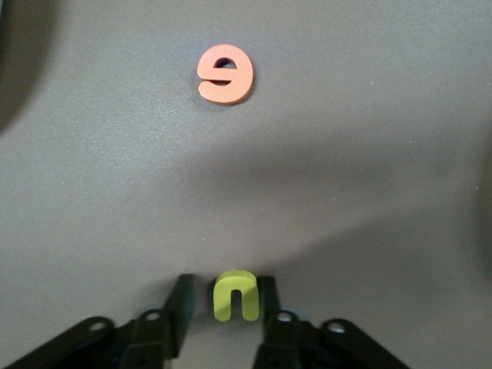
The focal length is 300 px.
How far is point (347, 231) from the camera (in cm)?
15.2
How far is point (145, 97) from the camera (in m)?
0.144
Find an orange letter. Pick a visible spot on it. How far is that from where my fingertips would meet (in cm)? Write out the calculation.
Where the fingertips would meet: pixel (228, 294), depth ≈ 16.4 cm
Orange letter: pixel (224, 73), depth ≈ 13.5 cm
Forward = object depth - fingertip depth = 13.5 - 16.4 = -2.9 cm
Right of the fingertips ≈ 0.0 cm
Down from the fingertips ≈ -11.1 cm
Straight-line distance = √(forward² + right² + down²) = √((-2.9)² + 0.0² + (-11.1)²) = 11.5 cm
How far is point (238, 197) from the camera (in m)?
0.150
